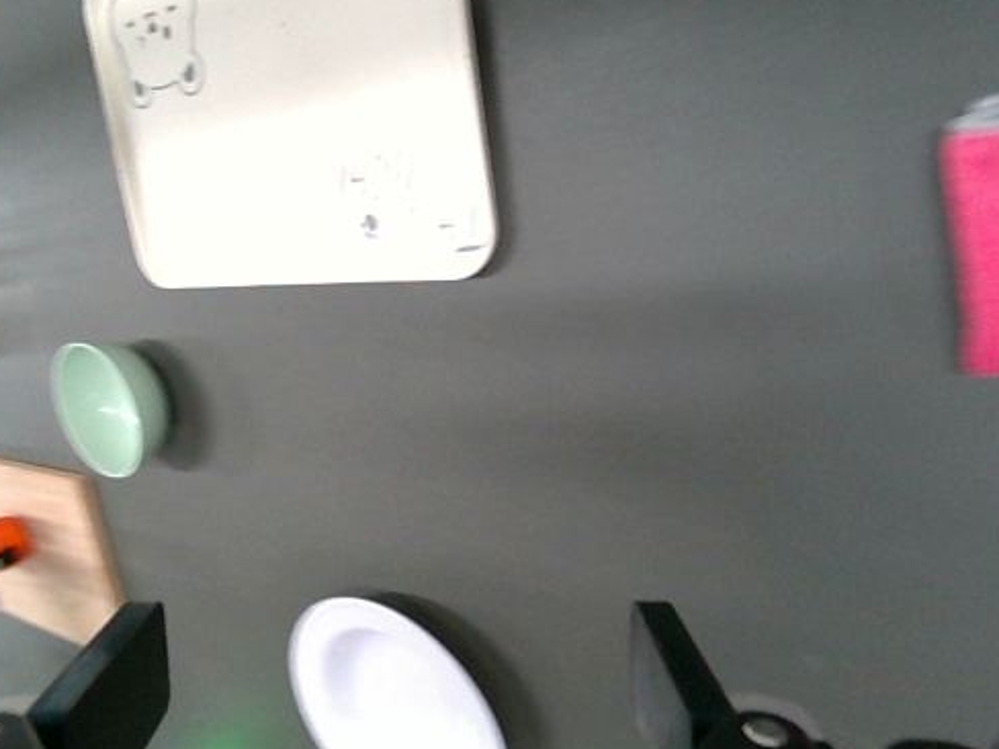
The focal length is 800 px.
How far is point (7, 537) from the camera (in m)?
1.03
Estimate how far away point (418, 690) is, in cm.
65.4
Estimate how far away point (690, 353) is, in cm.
44.6
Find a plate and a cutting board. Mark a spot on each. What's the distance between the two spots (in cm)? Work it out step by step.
Plate: at (400, 719), depth ~ 68.0 cm
Cutting board: at (64, 590), depth ~ 101.5 cm
Gap across the image ~ 44.9 cm
Depth gap = 101.5 - 68.0 = 33.5 cm
Distance = sqrt(gap across the image**2 + depth gap**2) = sqrt(44.9**2 + 33.5**2) = 56.0 cm
